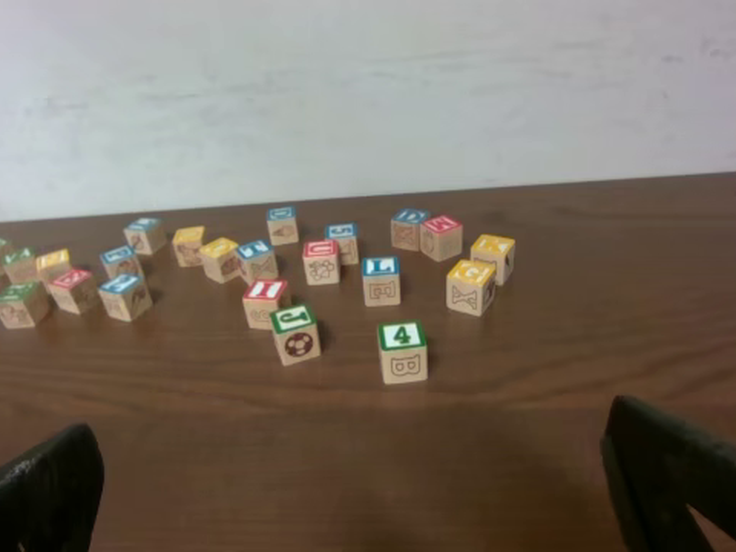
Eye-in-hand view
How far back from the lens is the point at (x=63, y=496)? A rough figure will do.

About 0.08 m.

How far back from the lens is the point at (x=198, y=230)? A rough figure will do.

About 0.51 m.

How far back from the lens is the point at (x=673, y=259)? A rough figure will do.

About 0.45 m.

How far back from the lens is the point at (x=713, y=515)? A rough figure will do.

About 0.07 m.

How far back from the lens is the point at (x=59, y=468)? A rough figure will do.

About 0.08 m.

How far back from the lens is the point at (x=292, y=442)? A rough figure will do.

About 0.31 m.

